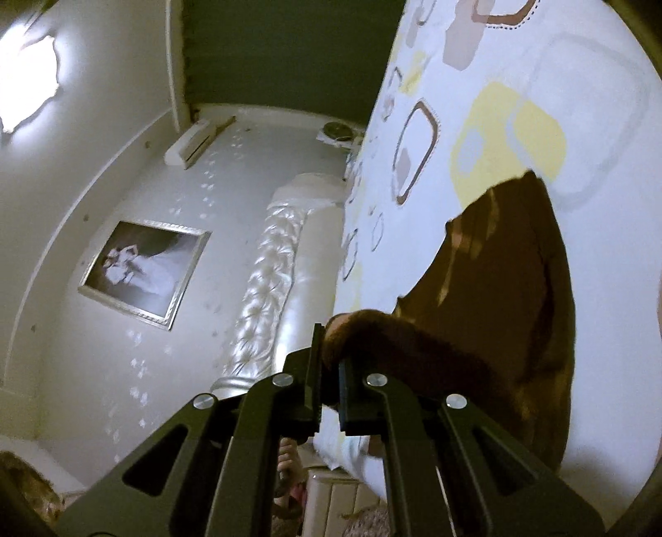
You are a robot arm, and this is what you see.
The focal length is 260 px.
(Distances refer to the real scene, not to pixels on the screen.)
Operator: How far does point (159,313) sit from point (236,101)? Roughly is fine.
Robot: Close to 258cm.
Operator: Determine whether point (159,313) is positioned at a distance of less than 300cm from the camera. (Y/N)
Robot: Y
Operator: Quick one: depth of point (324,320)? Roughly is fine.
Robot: Its depth is about 128cm.
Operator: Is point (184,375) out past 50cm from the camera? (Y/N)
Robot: Y
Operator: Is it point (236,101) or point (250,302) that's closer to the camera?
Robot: Point (250,302), by the look of it.
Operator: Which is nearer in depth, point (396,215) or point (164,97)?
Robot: Closer: point (396,215)
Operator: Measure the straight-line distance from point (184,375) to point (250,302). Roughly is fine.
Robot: They're about 69cm apart.
